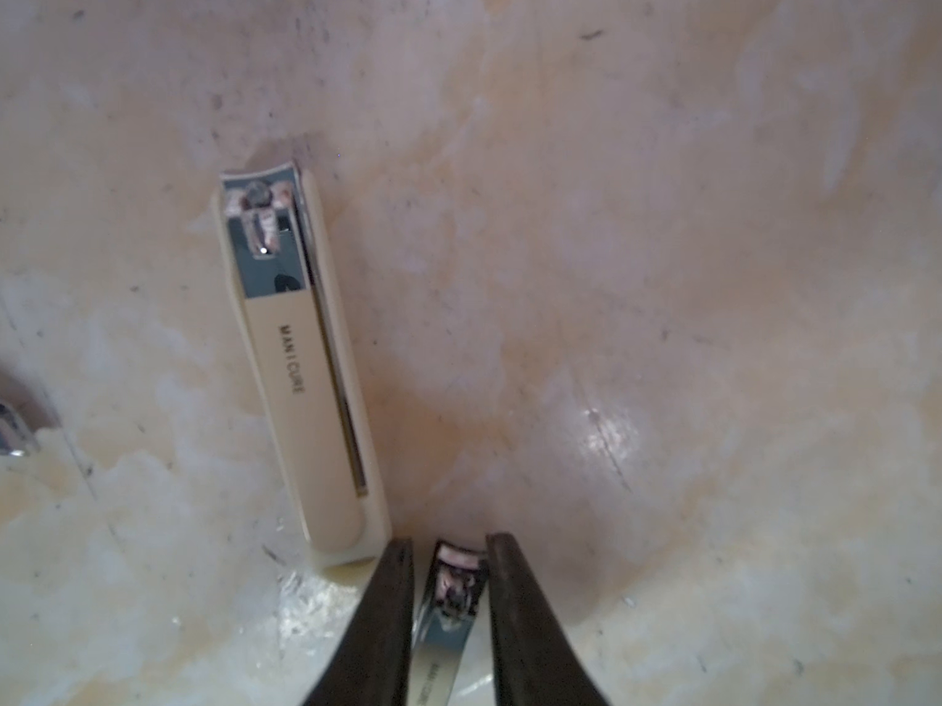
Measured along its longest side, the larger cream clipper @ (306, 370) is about 8.8 cm.
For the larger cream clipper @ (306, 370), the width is 2.2 cm.
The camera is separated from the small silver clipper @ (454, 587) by 10.1 cm.
